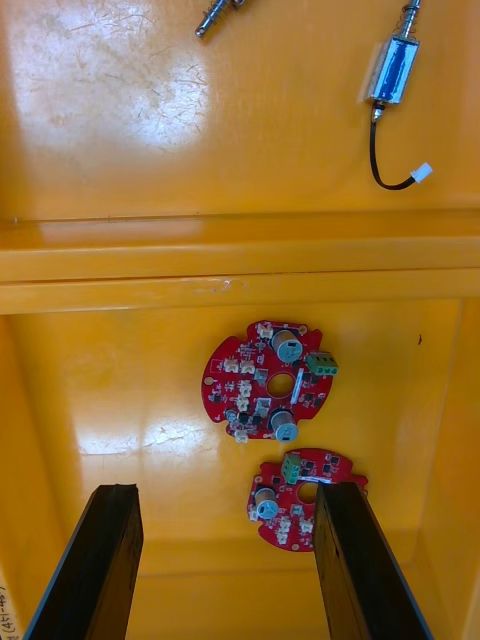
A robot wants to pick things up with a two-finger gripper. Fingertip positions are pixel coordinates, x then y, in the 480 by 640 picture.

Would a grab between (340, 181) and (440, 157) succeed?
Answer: Yes

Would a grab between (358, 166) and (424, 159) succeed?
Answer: Yes

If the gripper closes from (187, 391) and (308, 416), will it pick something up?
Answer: Yes

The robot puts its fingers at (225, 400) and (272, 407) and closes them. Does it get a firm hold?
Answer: No

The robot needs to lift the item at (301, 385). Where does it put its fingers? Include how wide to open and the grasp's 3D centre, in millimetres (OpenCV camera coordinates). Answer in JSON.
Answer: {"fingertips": [[211, 332], [340, 364]], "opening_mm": 90, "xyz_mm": [31, 26, 261]}

